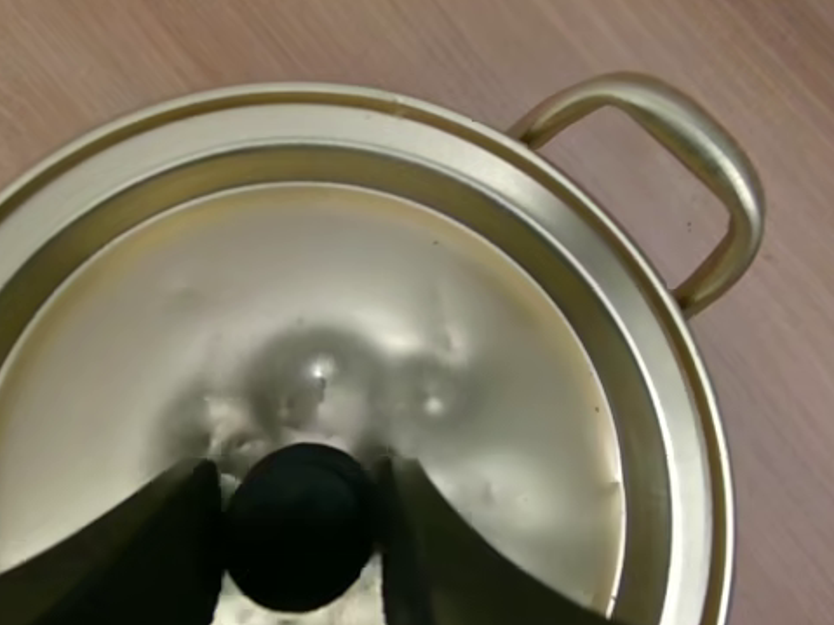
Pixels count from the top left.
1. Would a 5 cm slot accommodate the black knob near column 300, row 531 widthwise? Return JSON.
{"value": true}
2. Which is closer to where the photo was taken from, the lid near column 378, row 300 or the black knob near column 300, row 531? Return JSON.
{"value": "black knob"}
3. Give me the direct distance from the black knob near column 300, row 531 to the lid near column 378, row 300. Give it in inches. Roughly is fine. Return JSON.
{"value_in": 2}
